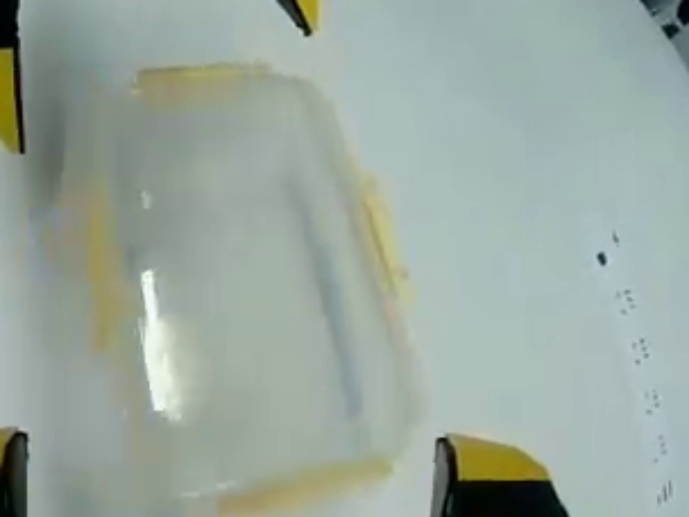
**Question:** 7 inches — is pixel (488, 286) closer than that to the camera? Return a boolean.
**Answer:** false

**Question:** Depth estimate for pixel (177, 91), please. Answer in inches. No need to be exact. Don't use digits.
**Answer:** eleven inches

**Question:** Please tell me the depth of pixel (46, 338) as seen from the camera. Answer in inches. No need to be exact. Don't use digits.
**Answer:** eight inches

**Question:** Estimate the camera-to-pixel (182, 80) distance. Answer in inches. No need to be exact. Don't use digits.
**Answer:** eleven inches

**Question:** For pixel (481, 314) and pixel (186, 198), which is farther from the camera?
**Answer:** pixel (481, 314)

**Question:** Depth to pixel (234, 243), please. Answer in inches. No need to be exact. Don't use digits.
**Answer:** ten inches

